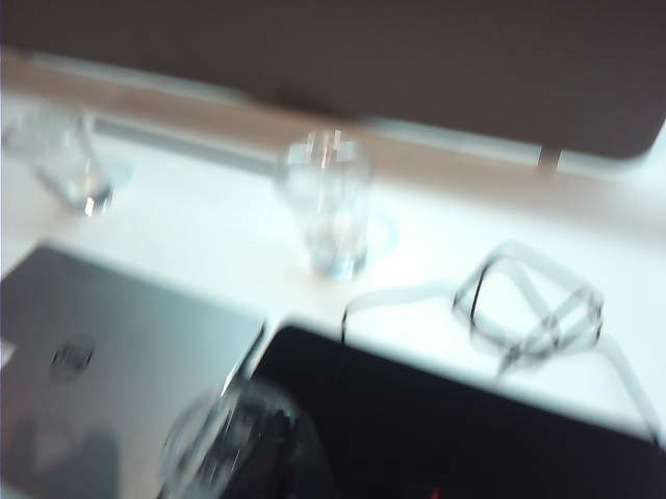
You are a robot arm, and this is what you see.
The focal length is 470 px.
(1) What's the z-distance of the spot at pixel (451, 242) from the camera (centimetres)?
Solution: Approximately 55.1 centimetres.
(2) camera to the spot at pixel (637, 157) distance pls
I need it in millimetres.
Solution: Approximately 557 millimetres.
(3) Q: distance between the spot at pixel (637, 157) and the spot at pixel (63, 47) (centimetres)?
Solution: Approximately 95.0 centimetres.
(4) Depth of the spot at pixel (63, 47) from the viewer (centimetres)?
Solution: Approximately 87.4 centimetres.
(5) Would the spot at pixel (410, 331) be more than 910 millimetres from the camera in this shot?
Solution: No.
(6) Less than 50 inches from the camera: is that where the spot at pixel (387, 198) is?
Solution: Yes.
